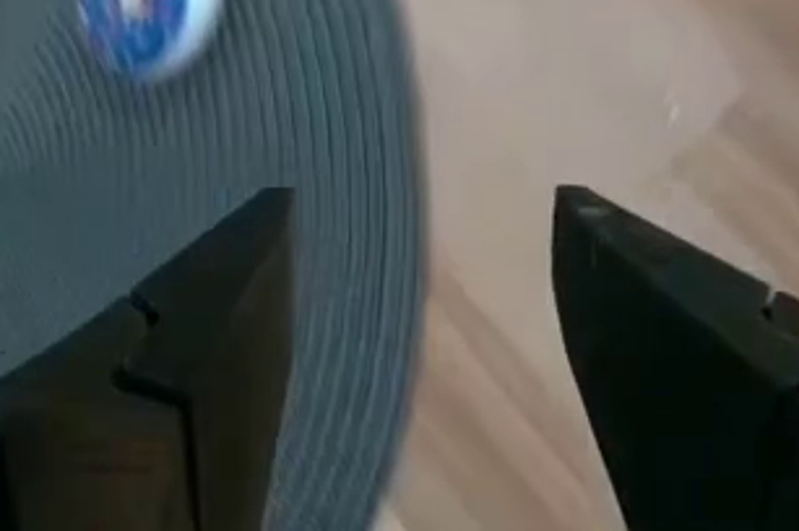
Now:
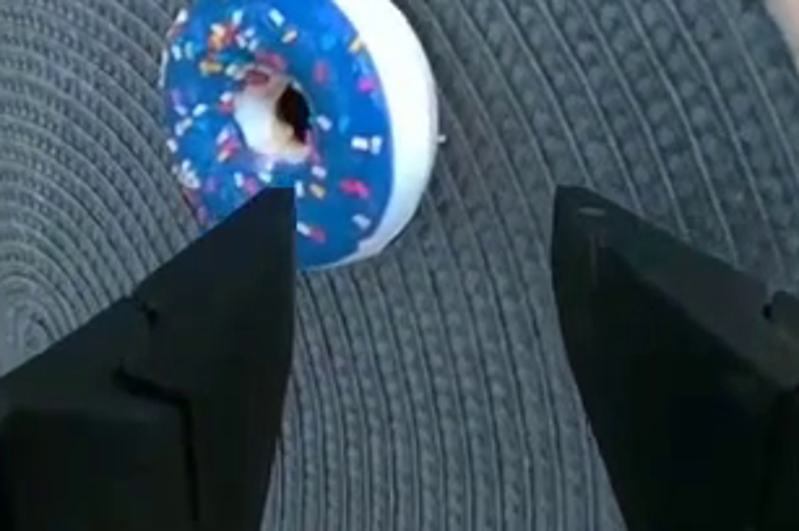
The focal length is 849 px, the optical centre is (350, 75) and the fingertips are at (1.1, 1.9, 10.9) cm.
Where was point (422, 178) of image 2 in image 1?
[211, 18]
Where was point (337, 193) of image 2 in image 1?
[157, 22]
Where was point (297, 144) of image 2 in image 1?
[144, 5]
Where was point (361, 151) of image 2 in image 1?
out of view
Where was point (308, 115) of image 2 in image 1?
out of view
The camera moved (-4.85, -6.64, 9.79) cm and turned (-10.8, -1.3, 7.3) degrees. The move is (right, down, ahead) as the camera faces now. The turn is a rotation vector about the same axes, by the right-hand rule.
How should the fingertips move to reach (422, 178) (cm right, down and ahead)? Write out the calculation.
Same point in image 1: (211, 18)
Lens distortion: small
Without the rotation = (211, 18) rotated by (10.8, 1.3, -7.3) degrees = (210, -128)
Shift in y = -128 - 178 = -306 px
Pixels from centre = -128 - 75 = -203 px
Depth = (focal length × move down - pixels from centre × move ahead) / shift = (849 × (-6.64) - (-203) × 9.79) / (-306) = (-5637.36 - (-1987.37)) / (-306) = -3649.99 / (-306) = 11.9 cm
Right of the camera = (x - centre x) × depth / focal length = (422 - 350) × 11.9 / 849 = 1.0 cm
Down from the camera = (y - centre y) × depth / focal length = (178 - 75) × 11.9 / 849 = 1.4 cm
Offset = (right, down, depth) - fingertips = (1.0, 1.4, 11.9) - (1.1, 1.9, 10.9) = (-0.1, -0.5, 1.0) cm
Between the fingers? maybe
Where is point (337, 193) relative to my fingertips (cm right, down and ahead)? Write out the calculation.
Same point in image 1: (157, 22)
Lens distortion: small
Without the rotation = (157, 22) rotated by (10.8, 1.3, -7.3) degrees = (157, -117)
Shift in y = -117 - 193 = -310 px
Pixels from centre = -117 - 75 = -192 px
Depth = (focal length × move down - pixels from centre × move ahead) / shift = (849 × (-6.64) - (-192) × 9.79) / (-310) = (-5637.36 - (-1879.68)) / (-310) = -3757.68 / (-310) = 12.1 cm
Right of the camera = (x - centre x) × depth / focal length = (337 - 350) × 12.1 / 849 = -0.2 cm
Down from the camera = (y - centre y) × depth / focal length = (193 - 75) × 12.1 / 849 = 1.7 cm
Offset = (right, down, depth) - fingertips = (-0.2, 1.7, 12.1) - (1.1, 1.9, 10.9) = (-1.3, -0.2, 1.2) cm
Between the fingers? maybe
